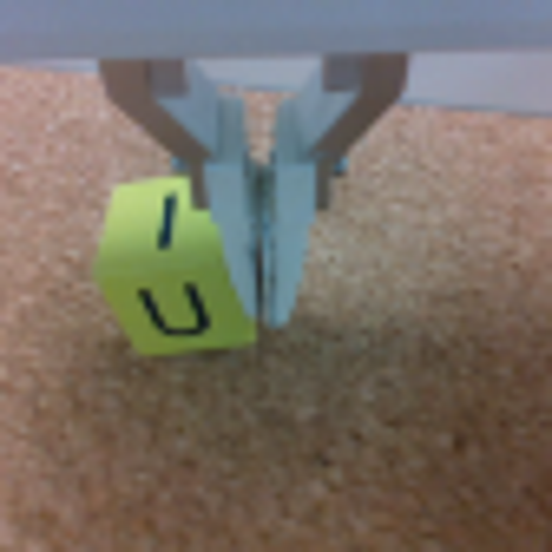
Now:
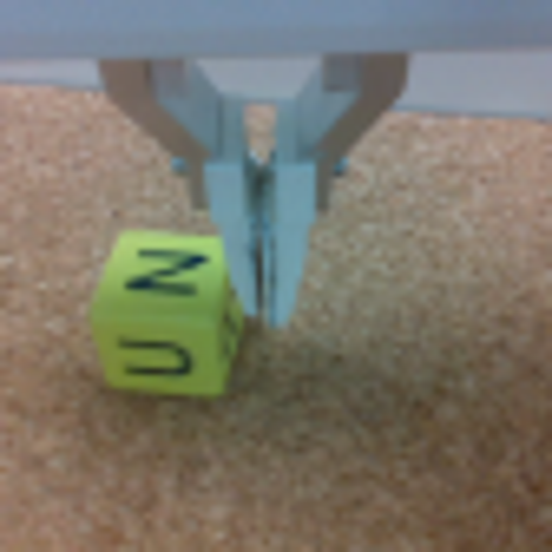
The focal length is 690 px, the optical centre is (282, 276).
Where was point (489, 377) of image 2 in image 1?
out of view
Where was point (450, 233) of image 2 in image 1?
out of view
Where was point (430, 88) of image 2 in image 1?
out of view
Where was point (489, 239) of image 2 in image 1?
out of view
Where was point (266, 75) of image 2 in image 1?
out of view
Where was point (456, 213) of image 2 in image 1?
out of view
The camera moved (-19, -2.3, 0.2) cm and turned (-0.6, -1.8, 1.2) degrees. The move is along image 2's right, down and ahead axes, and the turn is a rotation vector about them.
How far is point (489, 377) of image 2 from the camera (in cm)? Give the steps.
Same point in image 1: out of view, so can't triangulate
Depth: about 20.6 cm
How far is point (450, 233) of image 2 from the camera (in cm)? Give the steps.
Same point in image 1: out of view, so can't triangulate
Depth: about 24.6 cm
